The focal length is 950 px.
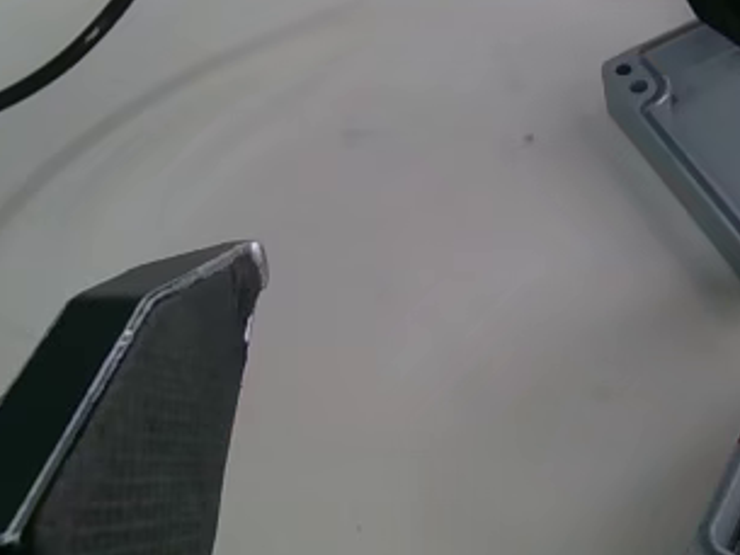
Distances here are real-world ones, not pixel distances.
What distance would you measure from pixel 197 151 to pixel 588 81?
11.2 cm

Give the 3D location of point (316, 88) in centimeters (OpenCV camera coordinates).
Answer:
(-1.5, -5.5, 28.2)

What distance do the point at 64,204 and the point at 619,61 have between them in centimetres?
15.8

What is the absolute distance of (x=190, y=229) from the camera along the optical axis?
0.867ft

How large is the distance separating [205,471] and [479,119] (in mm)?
183

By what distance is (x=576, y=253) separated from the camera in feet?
0.740

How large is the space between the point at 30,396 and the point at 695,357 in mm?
161

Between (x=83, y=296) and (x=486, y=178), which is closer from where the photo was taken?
(x=83, y=296)

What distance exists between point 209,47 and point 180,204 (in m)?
0.061

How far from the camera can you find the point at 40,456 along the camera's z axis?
0.221 feet

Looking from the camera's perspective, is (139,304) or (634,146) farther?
(634,146)

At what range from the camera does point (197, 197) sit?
0.885 feet

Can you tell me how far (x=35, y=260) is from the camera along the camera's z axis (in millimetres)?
273

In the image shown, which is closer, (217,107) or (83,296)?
(83,296)

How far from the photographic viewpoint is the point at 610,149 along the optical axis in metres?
0.240

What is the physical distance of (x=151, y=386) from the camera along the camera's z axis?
0.260 ft

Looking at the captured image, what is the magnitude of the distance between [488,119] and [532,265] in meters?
0.051

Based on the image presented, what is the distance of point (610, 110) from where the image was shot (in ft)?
0.799

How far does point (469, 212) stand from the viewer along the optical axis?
9.50 inches

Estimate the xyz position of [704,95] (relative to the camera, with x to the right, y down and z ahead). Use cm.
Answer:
(8.6, -4.7, 23.3)

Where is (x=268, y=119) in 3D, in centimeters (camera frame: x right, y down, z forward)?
(-2.8, -4.6, 28.0)
